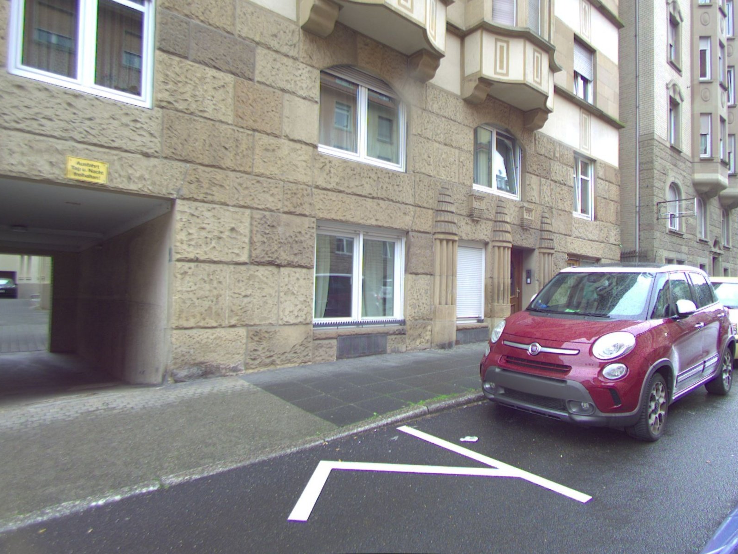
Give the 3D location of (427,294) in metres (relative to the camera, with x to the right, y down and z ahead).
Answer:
(1.12, 0.32, 8.73)

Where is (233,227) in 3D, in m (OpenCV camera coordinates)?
(-1.88, -0.66, 6.44)

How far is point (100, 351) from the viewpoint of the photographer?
32.5 ft

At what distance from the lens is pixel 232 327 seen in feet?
21.1

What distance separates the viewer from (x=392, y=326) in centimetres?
821

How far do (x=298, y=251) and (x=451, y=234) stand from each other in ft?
10.8

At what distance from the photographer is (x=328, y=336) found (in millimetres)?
7396

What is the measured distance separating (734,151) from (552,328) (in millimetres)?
23787

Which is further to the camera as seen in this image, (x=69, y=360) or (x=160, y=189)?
(x=69, y=360)

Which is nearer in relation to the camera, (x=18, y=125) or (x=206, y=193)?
(x=18, y=125)

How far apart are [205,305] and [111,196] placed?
185 centimetres

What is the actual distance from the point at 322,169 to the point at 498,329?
3.82m

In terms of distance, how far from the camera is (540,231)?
11.3 meters

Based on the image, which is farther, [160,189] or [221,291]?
[221,291]

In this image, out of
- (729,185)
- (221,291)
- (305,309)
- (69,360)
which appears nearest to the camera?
(221,291)

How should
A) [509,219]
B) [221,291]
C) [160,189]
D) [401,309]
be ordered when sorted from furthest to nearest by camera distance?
[509,219] → [401,309] → [221,291] → [160,189]

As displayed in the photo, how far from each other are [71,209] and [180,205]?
8.58 ft

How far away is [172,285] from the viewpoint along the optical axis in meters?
6.02

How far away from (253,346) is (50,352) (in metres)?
9.18

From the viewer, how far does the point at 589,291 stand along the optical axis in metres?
6.31

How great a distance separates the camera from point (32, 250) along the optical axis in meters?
12.7

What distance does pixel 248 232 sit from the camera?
21.5 feet

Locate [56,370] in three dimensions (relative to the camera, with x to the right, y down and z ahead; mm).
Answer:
(-6211, 1792, 9428)
